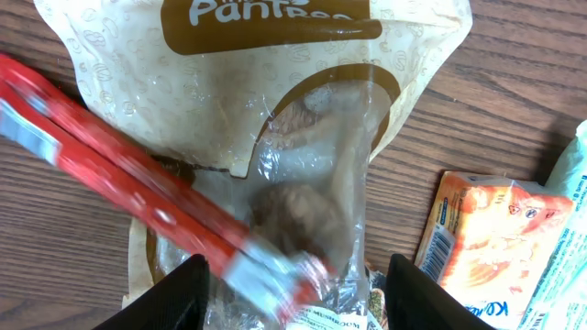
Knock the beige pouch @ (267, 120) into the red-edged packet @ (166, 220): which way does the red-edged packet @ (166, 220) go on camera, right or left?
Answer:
Left
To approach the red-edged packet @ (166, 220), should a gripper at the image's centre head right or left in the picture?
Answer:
Left
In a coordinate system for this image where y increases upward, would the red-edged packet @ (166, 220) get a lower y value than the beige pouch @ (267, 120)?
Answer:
Yes
